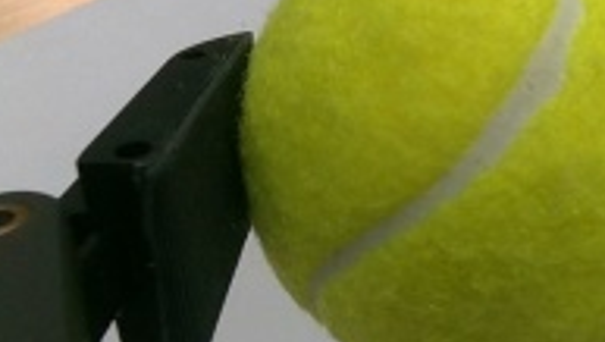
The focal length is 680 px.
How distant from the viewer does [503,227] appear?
7.1 centimetres

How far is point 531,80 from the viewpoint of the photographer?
0.225 ft

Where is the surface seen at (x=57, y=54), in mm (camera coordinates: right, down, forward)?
(-109, -54, 340)

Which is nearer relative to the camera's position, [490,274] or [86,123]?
[490,274]

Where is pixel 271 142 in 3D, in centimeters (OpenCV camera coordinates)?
(-0.4, -0.4, 8.9)

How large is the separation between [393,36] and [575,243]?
1.19 inches

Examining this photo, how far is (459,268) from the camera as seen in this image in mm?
74

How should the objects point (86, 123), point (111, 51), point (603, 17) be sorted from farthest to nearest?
point (111, 51)
point (86, 123)
point (603, 17)

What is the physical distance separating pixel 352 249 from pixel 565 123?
29mm

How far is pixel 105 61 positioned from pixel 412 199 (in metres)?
0.284

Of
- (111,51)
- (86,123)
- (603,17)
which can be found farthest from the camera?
(111,51)

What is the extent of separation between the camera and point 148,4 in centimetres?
35.6

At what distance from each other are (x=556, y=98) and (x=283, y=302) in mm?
199

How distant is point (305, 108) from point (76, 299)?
0.104 ft

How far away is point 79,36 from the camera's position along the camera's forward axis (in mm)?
346

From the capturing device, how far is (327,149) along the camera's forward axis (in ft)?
0.265

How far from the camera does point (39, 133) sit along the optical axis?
1.025 ft

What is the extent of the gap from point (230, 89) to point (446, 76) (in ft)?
0.121

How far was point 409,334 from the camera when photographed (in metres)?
0.081

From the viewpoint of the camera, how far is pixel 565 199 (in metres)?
0.069

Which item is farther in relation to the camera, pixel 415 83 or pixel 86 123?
pixel 86 123

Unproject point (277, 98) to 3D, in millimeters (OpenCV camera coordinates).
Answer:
(-3, -9, 88)

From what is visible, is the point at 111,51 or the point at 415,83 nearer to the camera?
the point at 415,83
